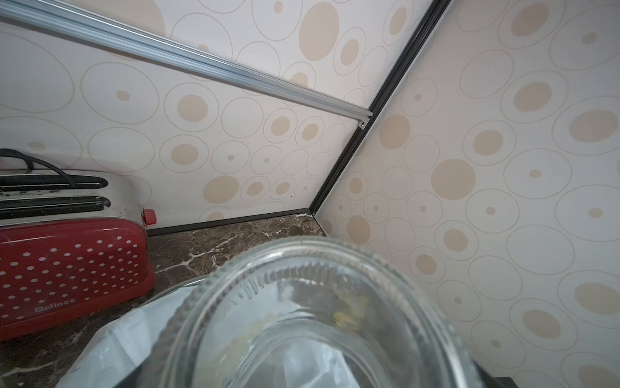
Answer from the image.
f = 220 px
From where the camera sits, does the red toaster seen at (67, 268) lie nearer than the surface at (261, 231)? Reply YES or NO.
YES.
Of the two, the surface at (80, 264) and the surface at (552, 365), which one is farther back?
The surface at (552, 365).
Is the separation between the surface at (65, 307) and the camera under 90 centimeters? Reply YES or NO.
YES.
Is distance camera to the surface at (295, 12) smaller than 60 centimeters? Reply YES or NO.
YES.
What is the true 3D distance from the red toaster seen at (67, 268) to the surface at (224, 98)?
About 38.7 centimeters.
Any idea how far the surface at (261, 231) is from the surface at (80, 264)?
About 43.8 centimeters.
What's the range from the camera to the surface at (444, 325)?
About 6.7 centimeters.
So how far away from us is the surface at (224, 98) in this picture?
About 47.7 centimeters.
